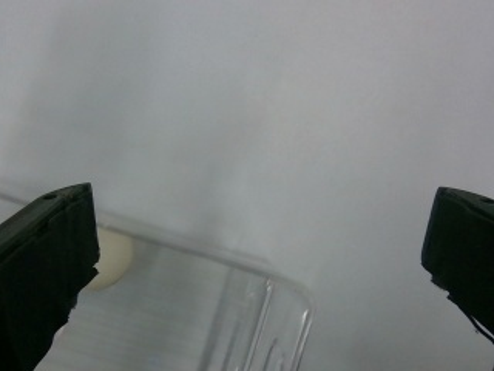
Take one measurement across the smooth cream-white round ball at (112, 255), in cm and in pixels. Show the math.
Physical size ≈ 3.4 cm
Opposite edges: (107, 286), (117, 233)
Size in pixels = √((117 − 107)² + (286 − 233)²) = 54 px
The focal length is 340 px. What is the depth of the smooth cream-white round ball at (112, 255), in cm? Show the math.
Distance from the camera = focal length × physical size ÷ size in pixels = 340 × 3.4 ÷ 54 = 21.4 cm
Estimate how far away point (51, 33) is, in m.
0.214
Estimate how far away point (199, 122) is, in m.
0.219
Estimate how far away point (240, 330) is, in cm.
21.7
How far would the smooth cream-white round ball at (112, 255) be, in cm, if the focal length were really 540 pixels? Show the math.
Distance from the camera = focal length × physical size ÷ size in pixels = 540 × 3.4 ÷ 54 = 34.0 cm
